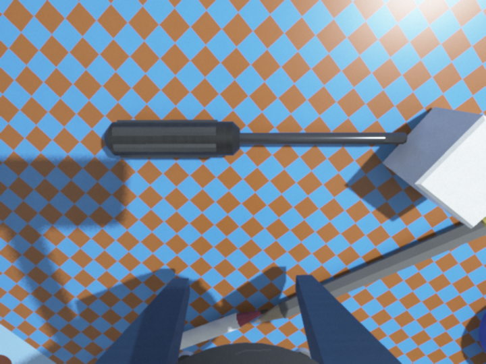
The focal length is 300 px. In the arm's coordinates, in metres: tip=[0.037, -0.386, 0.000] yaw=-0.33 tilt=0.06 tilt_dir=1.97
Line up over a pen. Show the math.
Pen: pixel (218, 327)
Where the gripper would land: (243, 261)
Offset right in the picture ≈ -0.016 m
Offset up in the picture ≈ -0.039 m
Picture right, in the arm's axes = (cos(yaw), sin(yaw)) = (cos(-0.33), sin(-0.33)) = (0.946, -0.324)
Picture up, in the arm's axes = (-sin(yaw), cos(yaw)) = (0.324, 0.946)
Move = offset right × picture right + offset up × picture up = -0.016 × (0.946, -0.324) + (-0.039) × (0.324, 0.946) = (-0.028, -0.032) m
New position = tip + move = (0.037, -0.386) + (-0.028, -0.032) = (0.009, -0.418) m
Distance to move = √((-0.028)² + (-0.032)²) = 0.043 m
Lined up before the move (within 0.02 m)? 0.043 ≥ 0.02, so no
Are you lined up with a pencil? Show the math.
Pencil: pixel (386, 266)
Where the gripper would land: (243, 261)
Offset right in the picture ≈ 0.074 m
Offset up in the picture ≈ 0.002 m
Picture right, in the arm's axes = (cos(yaw), sin(yaw)) = (cos(-0.33), sin(-0.33)) = (0.946, -0.324)
Picture up, in the arm's axes = (-sin(yaw), cos(yaw)) = (0.324, 0.946)
Move = offset right × picture right + offset up × picture up = 0.074 × (0.946, -0.324) + 0.002 × (0.324, 0.946) = (0.071, -0.022) m
New position = tip + move = (0.037, -0.386) + (0.071, -0.022) = (0.108, -0.408) m
Distance to move = √(0.071² + (-0.022)²) = 0.074 m
Lined up (within 0.02 m)? 0.074 ≥ 0.02, so no
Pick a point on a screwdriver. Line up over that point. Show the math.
Screwdriver: pixel (216, 138)
Where the gripper would land: (243, 261)
Offset right in the picture ≈ -0.010 m
Offset up in the picture ≈ 0.073 m
Picture right, in the arm's axes = (cos(yaw), sin(yaw)) = (cos(-0.33), sin(-0.33)) = (0.946, -0.324)
Picture up, in the arm's axes = (-sin(yaw), cos(yaw)) = (0.324, 0.946)
Move = offset right × picture right + offset up × picture up = -0.010 × (0.946, -0.324) + 0.073 × (0.324, 0.946) = (0.014, 0.072) m
New position = tip + move = (0.037, -0.386) + (0.014, 0.072) = (0.051, -0.314) m
Distance to move = √(0.014² + 0.072²) = 0.073 m
Lined up before the move (within 0.02 m)? 0.073 ≥ 0.02, so no
